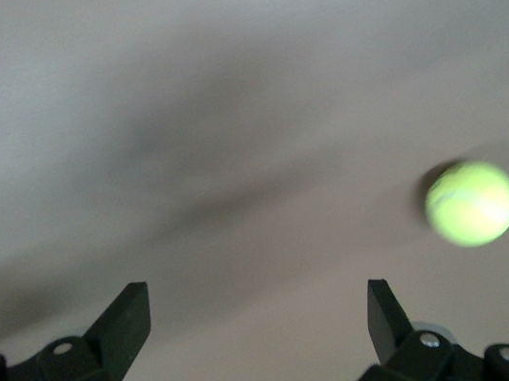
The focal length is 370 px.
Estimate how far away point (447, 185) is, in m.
0.31
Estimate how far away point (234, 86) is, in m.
0.30
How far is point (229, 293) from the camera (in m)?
0.38
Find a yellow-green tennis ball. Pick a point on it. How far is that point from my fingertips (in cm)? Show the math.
Where the fingertips would meet: at (258, 287), depth ≈ 16.4 cm
Yellow-green tennis ball: at (471, 201), depth ≈ 29.6 cm
Forward = object depth - fingertip depth = 29.6 - 16.4 = 13.2 cm
Right of the fingertips ≈ 16.2 cm
Down from the fingertips ≈ -2.1 cm
Straight-line distance = √(forward² + right² + down²) = √(13.2² + 16.2² + (-2.1)²) = 21.0 cm
